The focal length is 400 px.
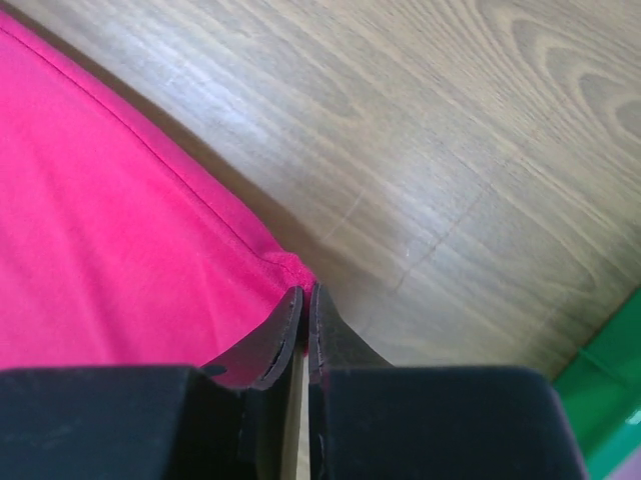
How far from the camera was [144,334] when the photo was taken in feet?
0.699

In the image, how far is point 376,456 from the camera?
0.029 meters

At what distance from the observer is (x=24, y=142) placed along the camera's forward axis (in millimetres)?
200

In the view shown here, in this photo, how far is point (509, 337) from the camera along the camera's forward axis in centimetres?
20.8

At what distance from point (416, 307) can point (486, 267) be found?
0.041 meters

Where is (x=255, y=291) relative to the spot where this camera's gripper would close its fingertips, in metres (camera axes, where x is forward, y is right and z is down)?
(0.041, -0.027, 0.004)

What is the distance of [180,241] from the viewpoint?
0.198 m

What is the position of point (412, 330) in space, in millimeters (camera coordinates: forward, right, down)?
(211, 48, 47)

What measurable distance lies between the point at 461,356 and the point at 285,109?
15.9 cm

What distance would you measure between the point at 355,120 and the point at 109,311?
0.165m

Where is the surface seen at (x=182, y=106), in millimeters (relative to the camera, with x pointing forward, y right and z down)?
(200, -71, -70)

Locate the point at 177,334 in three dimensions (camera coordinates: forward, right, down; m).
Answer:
(0.211, -0.077, 0.049)

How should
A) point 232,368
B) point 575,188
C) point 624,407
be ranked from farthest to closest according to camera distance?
point 575,188, point 624,407, point 232,368

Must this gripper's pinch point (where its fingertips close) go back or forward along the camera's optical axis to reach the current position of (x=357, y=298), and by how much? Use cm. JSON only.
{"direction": "forward", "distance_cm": 6.1}

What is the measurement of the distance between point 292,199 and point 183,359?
0.343 feet

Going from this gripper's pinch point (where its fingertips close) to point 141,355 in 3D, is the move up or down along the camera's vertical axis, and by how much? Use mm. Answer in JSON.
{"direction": "down", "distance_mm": 43}

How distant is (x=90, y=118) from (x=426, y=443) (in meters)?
0.217

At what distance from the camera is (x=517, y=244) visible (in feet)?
0.657

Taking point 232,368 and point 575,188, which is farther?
point 575,188

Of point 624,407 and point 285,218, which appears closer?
point 624,407

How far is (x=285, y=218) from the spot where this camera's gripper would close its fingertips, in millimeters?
67

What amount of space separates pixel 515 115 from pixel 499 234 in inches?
2.31

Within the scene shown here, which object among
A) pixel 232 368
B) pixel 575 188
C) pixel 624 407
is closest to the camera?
pixel 232 368

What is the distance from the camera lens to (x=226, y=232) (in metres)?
0.187

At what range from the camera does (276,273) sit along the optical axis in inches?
7.13

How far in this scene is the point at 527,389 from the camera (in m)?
0.032

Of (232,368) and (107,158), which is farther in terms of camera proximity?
(107,158)
